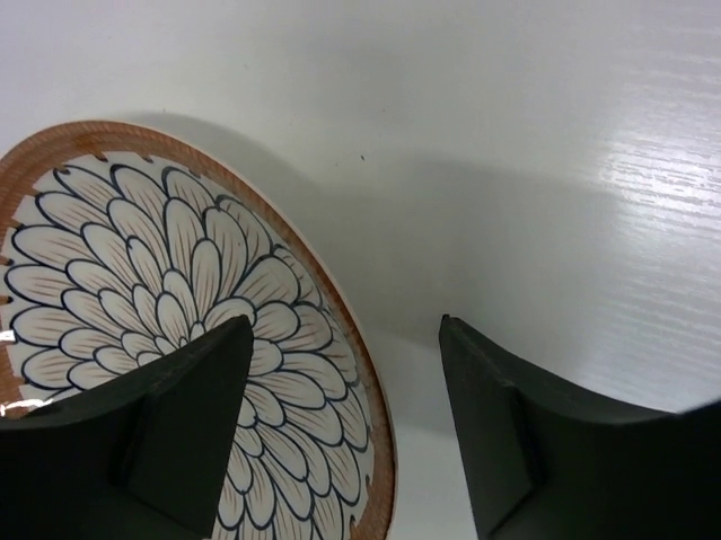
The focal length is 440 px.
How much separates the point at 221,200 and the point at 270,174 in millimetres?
19

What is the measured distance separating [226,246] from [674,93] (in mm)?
140

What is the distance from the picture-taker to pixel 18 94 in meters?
0.199

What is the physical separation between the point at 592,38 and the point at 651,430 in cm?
10.6

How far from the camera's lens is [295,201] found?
15.8 centimetres

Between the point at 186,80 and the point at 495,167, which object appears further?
the point at 186,80

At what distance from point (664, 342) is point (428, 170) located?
0.275 ft

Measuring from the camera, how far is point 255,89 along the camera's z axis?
0.152 metres

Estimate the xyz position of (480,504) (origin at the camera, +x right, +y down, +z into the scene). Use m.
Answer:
(0.027, 0.053, 0.099)

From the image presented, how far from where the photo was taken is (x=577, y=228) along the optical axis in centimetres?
12.5

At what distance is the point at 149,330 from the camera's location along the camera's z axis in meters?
0.182

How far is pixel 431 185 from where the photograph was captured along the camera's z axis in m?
0.137

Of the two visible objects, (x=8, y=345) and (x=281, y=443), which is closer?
(x=281, y=443)

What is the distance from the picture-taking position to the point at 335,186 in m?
0.150

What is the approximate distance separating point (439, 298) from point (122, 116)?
146 millimetres

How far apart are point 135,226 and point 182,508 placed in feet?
0.367

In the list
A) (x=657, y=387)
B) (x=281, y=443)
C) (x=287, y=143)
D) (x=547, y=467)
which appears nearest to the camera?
(x=547, y=467)

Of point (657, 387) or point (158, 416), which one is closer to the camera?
point (158, 416)

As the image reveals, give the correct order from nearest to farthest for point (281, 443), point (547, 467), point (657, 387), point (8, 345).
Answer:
point (547, 467)
point (657, 387)
point (281, 443)
point (8, 345)

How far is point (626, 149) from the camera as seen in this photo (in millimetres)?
115

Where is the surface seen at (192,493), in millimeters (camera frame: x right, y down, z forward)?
(-37, 49, 96)

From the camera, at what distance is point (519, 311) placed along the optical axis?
0.137 metres

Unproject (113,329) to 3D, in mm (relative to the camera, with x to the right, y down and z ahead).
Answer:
(-105, 25, 188)
